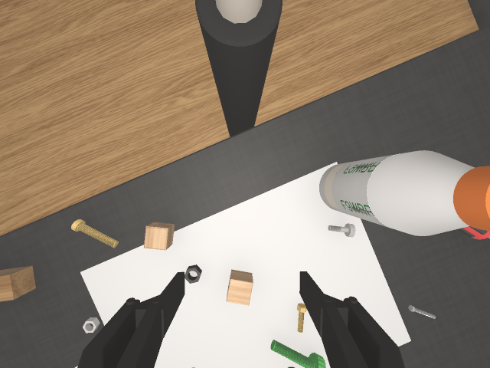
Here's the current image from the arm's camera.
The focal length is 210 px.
The left/right gap between the gripper fingers and the block near (158, 235) measures 85 mm to the left.
The straight-line distance between the gripper tips and the bolt near (301, 317) is 118 mm.
The approach depth from the fingertips to the block near (158, 235) is about 51 mm.
The horizontal and vertical correction to target the bottle is 95 mm to the right and 75 mm up.
Relative to the jaws, the side-to-side position of the bolt near (297, 357) is 59 mm to the right.
Considering pixel (445, 144) and the bolt near (345, 229), the one nearest the gripper tips turns out to be the bolt near (345, 229).
The distance from the fingertips to the bolt near (93, 233) is 174 mm.
